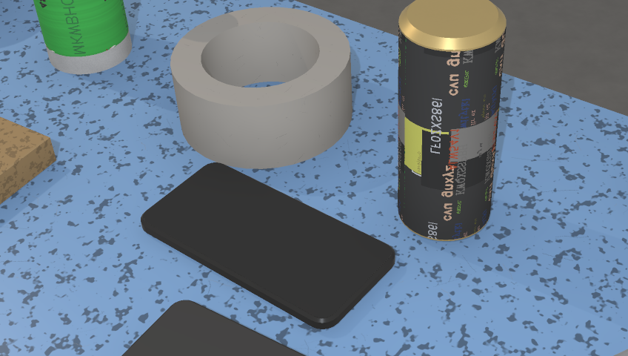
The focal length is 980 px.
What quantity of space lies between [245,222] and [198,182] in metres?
0.05

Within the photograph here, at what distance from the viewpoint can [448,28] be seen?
47.2 cm

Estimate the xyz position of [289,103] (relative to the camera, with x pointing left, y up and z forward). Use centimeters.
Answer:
(1.4, 4.4, 58.1)

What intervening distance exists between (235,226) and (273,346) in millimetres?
96

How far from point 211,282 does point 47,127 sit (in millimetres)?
192

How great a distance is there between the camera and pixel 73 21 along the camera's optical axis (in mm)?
673

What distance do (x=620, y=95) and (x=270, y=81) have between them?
1.69 metres

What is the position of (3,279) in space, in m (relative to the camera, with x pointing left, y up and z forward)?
(0.174, -0.057, 0.547)

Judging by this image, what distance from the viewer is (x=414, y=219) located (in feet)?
1.79

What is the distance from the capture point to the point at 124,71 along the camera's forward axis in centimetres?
70.1

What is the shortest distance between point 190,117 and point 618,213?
263mm

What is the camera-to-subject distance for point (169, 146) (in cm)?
63.2

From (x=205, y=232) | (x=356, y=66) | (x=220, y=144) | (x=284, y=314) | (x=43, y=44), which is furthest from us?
(x=43, y=44)

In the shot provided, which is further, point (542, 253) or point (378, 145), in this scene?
point (378, 145)

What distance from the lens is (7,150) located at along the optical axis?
60.5 cm

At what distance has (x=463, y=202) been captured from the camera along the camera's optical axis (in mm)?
529

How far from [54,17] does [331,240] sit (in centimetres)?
27.1

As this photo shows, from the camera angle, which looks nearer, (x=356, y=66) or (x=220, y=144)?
(x=220, y=144)

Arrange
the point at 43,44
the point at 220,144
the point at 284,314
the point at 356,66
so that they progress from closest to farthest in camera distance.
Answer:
the point at 284,314 < the point at 220,144 < the point at 356,66 < the point at 43,44

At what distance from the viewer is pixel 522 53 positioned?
2.36 metres

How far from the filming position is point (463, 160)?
1.670 feet

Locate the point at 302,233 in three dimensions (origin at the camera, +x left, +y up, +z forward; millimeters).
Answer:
(6, -32, 550)
